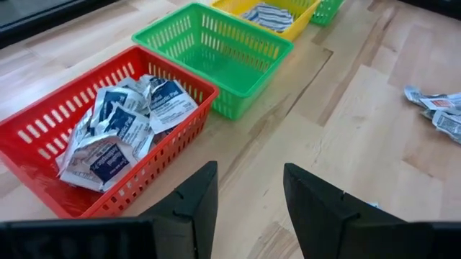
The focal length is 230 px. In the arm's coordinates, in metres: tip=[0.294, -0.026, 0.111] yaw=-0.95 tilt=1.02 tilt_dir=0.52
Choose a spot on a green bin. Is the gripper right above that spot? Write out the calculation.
Green bin: pixel (227, 50)
Where the gripper would land: (223, 234)
Error right in the picture ≈ -0.002 m
Error up in the picture ≈ 0.234 m
Picture right, in the arm's axes = (cos(yaw), sin(yaw)) = (cos(-0.95), sin(-0.95)) = (0.582, -0.813)
Picture up, in the arm's axes = (-sin(yaw), cos(yaw)) = (0.813, 0.582)
Move = error right · picture right + error up · picture up = -0.002 · (0.582, -0.813) + 0.234 · (0.813, 0.582) = (0.189, 0.138) m
Goal = tip + move = (0.294, -0.026) + (0.189, 0.138) = (0.483, 0.112) m
Length of the move = √(0.189² + 0.138²) = 0.234 m
Lined up (within 0.02 m)? 0.234 ≥ 0.02, so no
